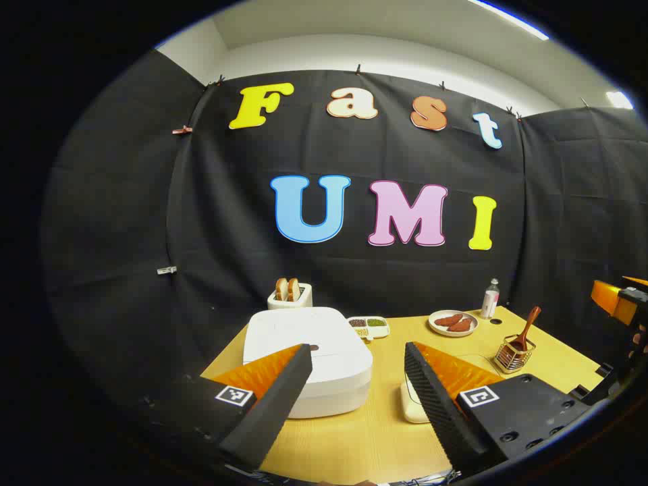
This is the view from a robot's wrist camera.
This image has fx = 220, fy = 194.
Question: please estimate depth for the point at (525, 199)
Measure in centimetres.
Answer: It's 74.1 centimetres away.

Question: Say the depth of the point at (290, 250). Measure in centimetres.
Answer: Approximately 90.9 centimetres.

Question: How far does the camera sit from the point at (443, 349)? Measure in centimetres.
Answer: Approximately 53.6 centimetres.

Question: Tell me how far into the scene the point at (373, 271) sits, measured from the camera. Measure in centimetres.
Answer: The camera is 89.3 centimetres from the point at (373, 271).

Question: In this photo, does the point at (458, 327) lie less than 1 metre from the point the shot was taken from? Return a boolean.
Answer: True

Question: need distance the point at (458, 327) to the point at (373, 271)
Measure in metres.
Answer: Roughly 0.444 metres.

